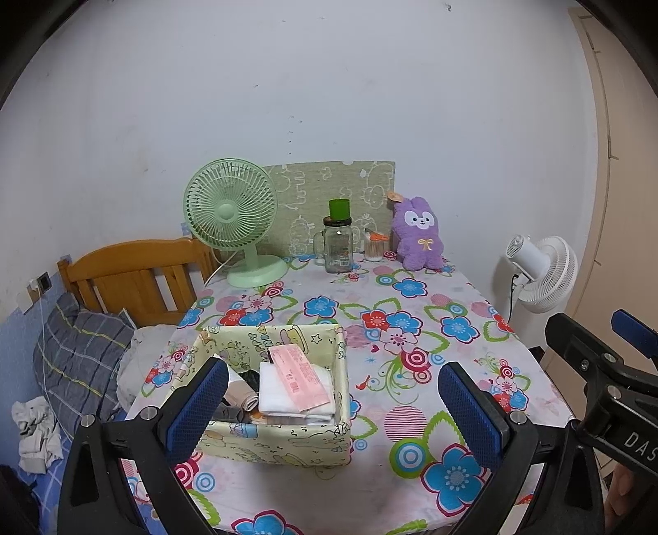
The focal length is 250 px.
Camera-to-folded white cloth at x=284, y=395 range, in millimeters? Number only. 257
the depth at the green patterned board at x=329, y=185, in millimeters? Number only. 697
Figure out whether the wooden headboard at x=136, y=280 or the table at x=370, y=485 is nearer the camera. table
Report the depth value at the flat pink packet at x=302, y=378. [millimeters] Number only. 274
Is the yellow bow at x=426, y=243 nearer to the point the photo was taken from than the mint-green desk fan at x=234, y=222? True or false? False
